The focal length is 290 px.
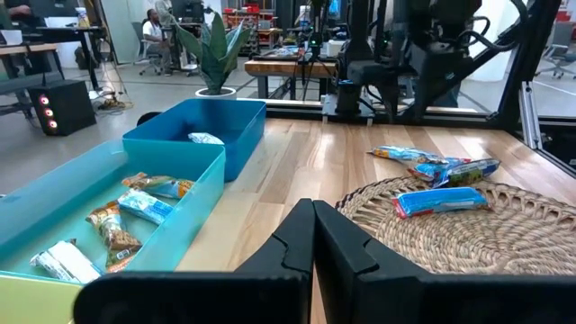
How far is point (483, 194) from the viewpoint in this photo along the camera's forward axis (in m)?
0.41

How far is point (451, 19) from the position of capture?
0.37 metres

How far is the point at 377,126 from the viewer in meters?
0.70

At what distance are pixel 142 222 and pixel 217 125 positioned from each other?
0.37 metres

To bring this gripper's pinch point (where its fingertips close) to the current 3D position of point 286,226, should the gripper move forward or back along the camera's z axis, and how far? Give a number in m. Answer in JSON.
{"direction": "back", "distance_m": 0.029}

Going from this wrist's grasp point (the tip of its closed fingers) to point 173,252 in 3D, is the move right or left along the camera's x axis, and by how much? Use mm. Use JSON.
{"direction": "left", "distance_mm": 128}

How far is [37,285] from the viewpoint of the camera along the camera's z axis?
20.0 centimetres

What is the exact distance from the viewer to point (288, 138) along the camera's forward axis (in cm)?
63.7

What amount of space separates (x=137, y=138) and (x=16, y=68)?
3.50 meters

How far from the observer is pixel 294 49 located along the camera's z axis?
2452mm

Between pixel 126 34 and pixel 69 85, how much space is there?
8.286 feet

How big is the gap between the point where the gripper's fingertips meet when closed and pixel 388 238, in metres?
0.25

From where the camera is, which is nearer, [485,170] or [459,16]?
[459,16]

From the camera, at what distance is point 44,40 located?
130.50 inches

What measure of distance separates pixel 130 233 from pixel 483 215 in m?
0.44

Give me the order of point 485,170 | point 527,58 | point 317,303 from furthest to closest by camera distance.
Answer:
point 527,58 → point 485,170 → point 317,303

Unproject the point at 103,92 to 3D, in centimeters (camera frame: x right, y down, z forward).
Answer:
(-249.2, -96.6, 384.1)

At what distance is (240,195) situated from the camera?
0.42 metres

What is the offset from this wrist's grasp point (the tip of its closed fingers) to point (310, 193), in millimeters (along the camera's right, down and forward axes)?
(19, 24, 320)

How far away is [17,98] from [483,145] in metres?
4.33

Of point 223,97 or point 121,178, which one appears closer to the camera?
point 121,178

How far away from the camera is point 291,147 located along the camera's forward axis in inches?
23.18

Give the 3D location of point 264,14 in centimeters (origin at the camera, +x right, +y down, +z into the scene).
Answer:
(-43.0, -245.3, 474.2)

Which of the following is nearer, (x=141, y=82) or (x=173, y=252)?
(x=173, y=252)

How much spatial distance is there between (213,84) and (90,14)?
401.2cm

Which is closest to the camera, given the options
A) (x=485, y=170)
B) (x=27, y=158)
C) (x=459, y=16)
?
(x=459, y=16)

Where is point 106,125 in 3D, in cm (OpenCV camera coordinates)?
(-211.2, -45.2, 332.4)
